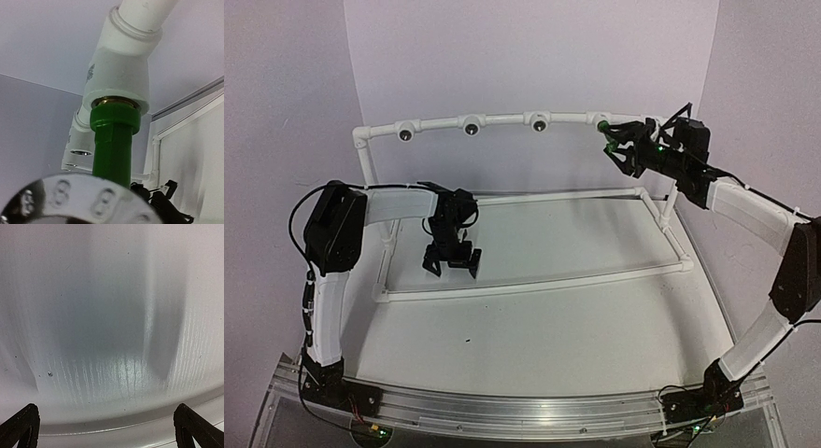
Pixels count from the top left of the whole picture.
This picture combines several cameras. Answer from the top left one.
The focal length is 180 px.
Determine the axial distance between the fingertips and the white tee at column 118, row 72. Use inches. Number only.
1.0

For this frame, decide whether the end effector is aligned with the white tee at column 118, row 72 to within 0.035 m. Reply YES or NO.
NO.

